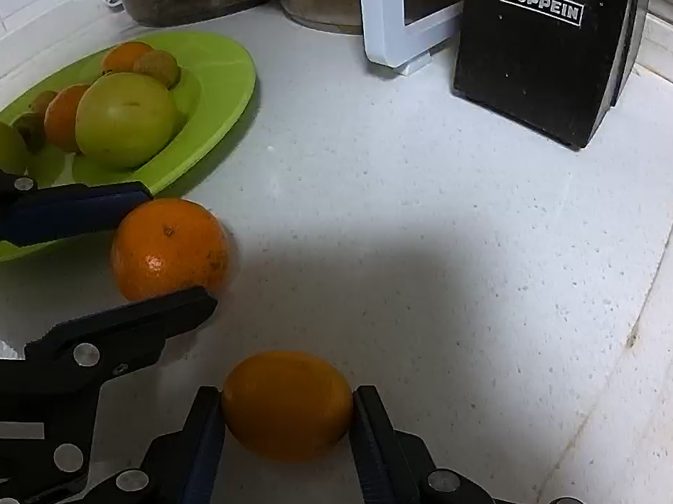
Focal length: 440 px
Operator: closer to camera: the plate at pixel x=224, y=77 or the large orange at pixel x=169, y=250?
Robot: The large orange is closer.
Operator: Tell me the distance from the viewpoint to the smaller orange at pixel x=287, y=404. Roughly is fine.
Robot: Its depth is about 10 cm.
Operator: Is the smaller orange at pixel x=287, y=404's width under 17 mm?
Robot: no
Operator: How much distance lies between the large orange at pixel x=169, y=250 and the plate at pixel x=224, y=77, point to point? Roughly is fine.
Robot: It's about 14 cm.
